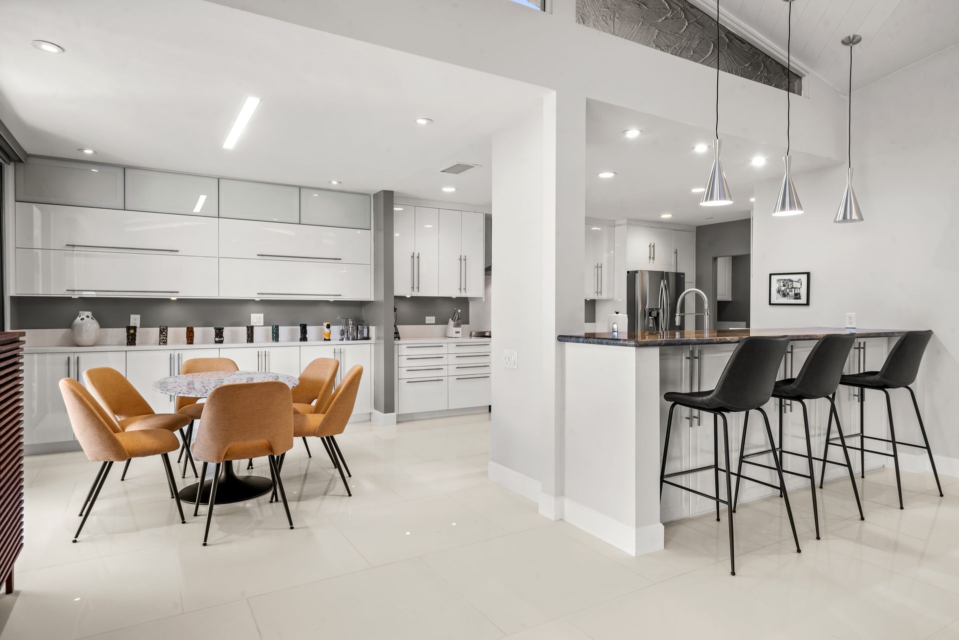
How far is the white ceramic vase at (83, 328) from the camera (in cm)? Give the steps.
Edge pixels: (85, 311), (85, 346)
Real size ≈ 31.4 cm
Size in the image = 346 - 311 = 35 px
Focal length ≈ 540 px
Distance from the camera = focal length · real size / size in the image = 540 · 31.4 / 35 = 484.5 cm
